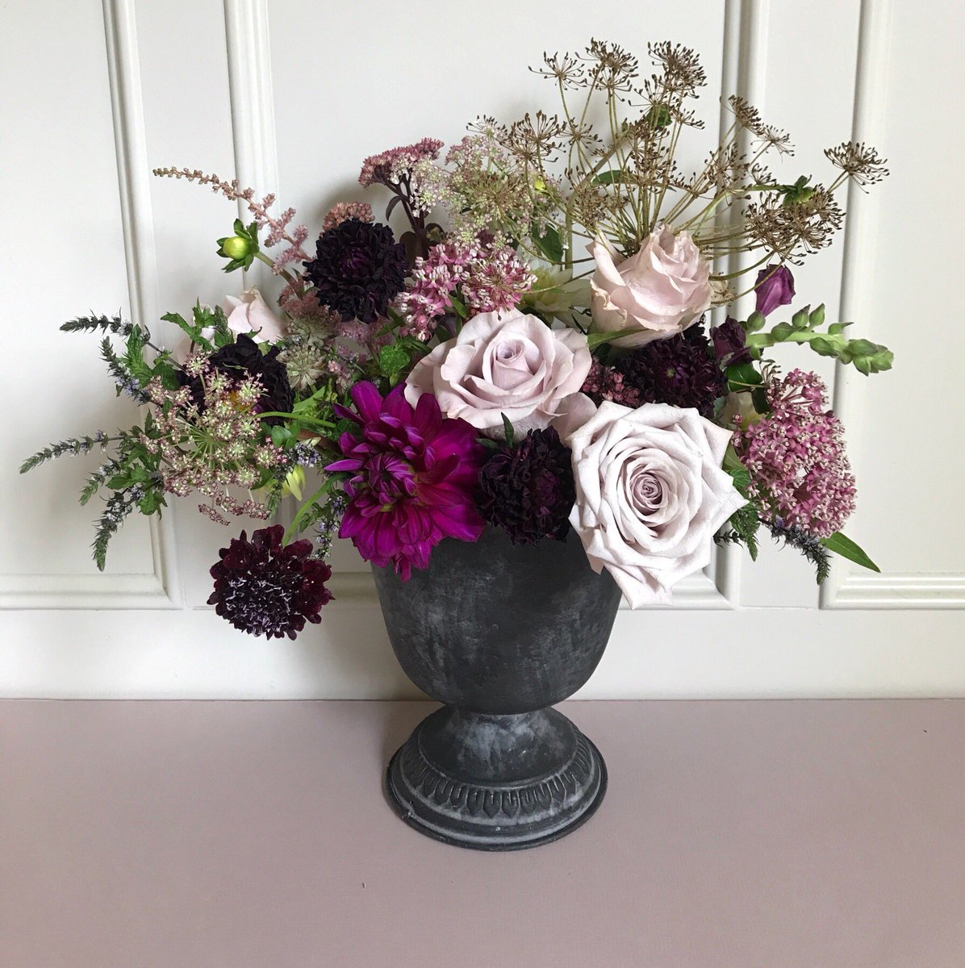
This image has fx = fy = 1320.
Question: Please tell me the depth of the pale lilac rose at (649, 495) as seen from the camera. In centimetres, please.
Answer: About 60.4 cm

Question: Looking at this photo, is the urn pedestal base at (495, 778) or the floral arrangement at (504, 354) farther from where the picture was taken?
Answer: The urn pedestal base

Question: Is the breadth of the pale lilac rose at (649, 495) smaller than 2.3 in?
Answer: No

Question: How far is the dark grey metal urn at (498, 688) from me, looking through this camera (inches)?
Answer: About 28.1 in

